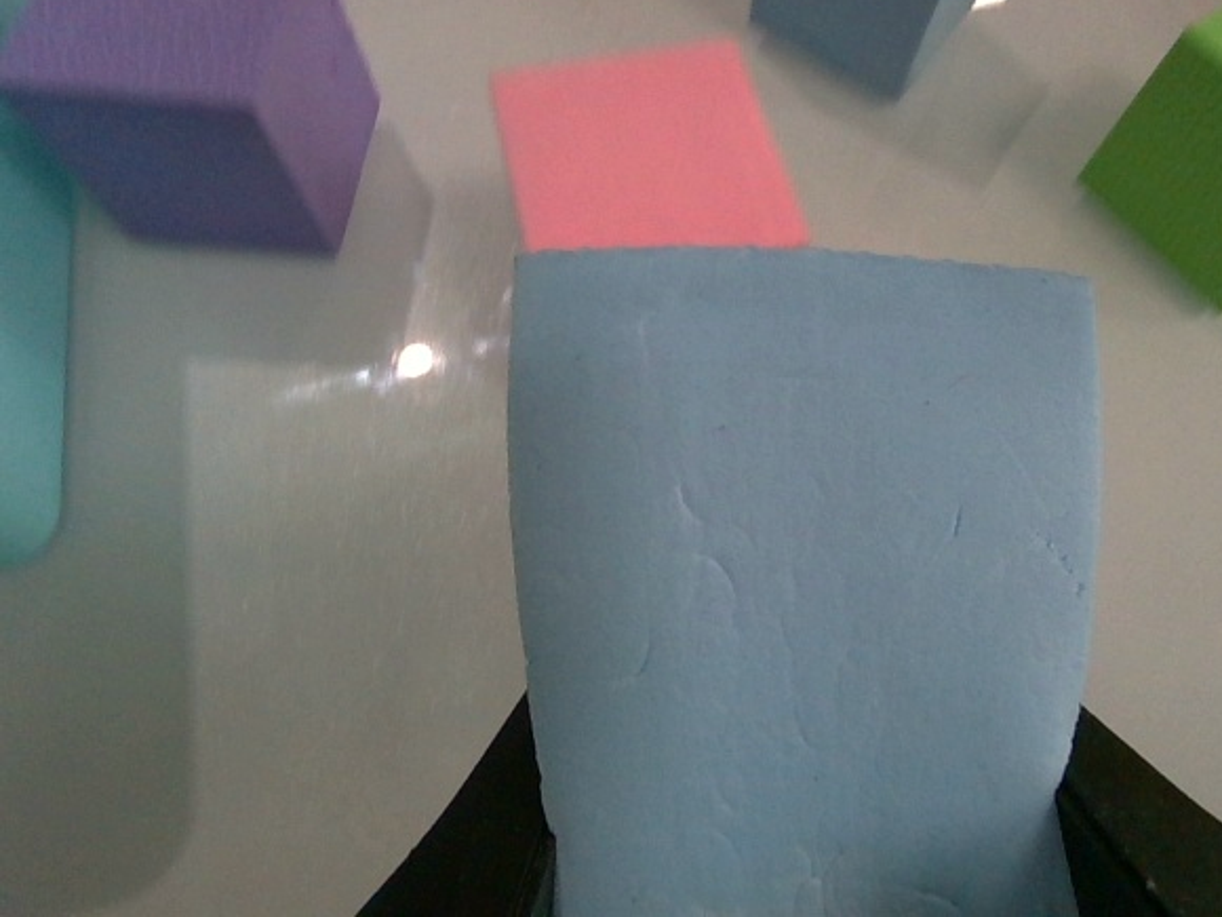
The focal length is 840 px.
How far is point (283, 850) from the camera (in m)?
0.179
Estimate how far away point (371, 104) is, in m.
0.250
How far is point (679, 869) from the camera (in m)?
0.066
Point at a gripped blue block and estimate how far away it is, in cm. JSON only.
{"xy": [807, 473], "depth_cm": 7.0}
